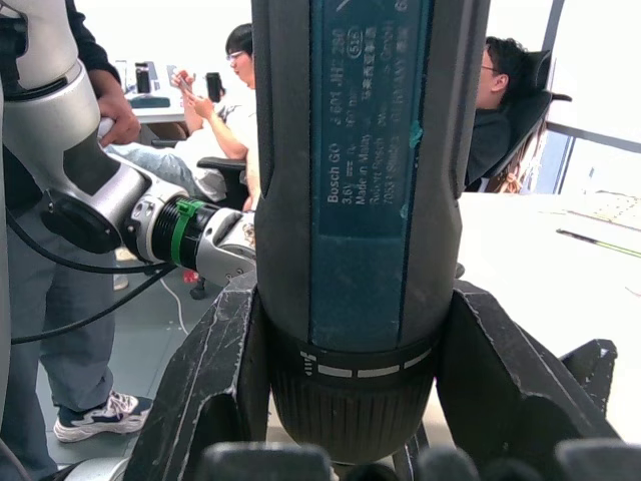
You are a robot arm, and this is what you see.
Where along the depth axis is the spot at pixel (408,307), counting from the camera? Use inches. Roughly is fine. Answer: 3 in
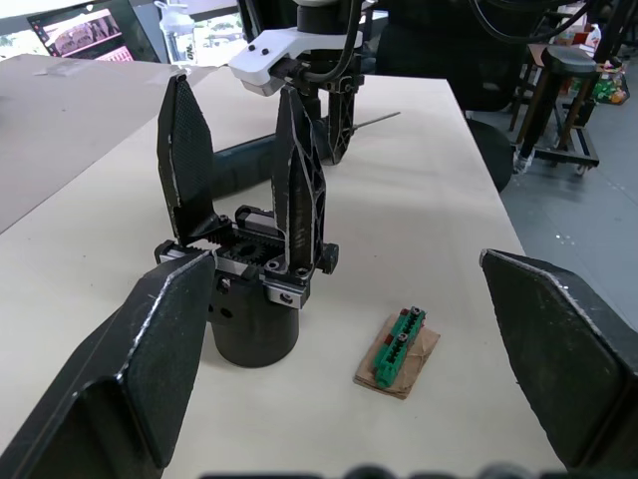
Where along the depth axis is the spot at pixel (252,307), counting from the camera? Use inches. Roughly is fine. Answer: 7 in
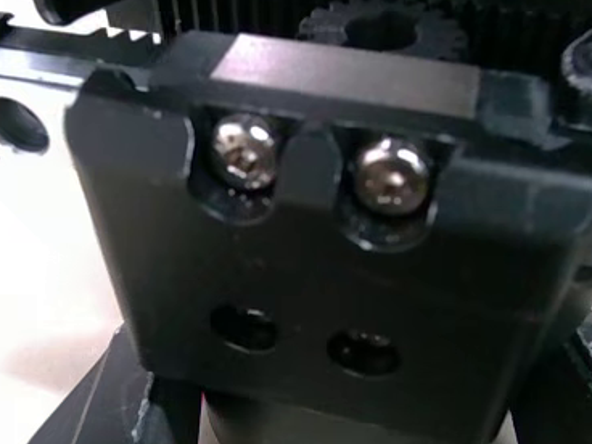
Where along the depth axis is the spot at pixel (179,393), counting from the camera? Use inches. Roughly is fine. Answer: 3 in
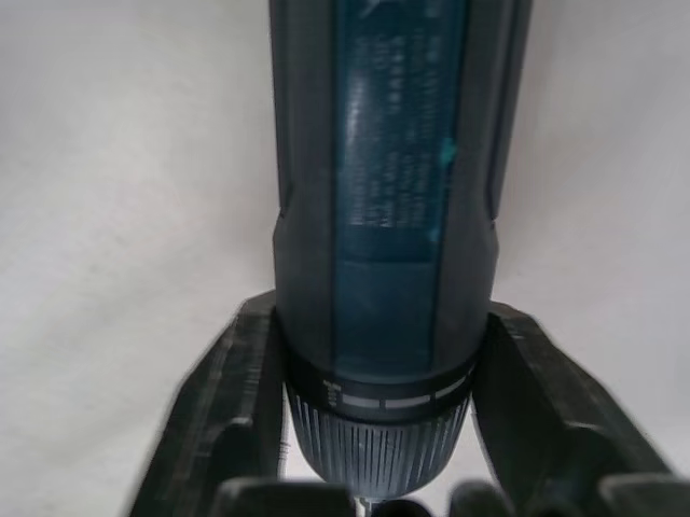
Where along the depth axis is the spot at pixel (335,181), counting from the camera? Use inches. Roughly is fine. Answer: 2 in
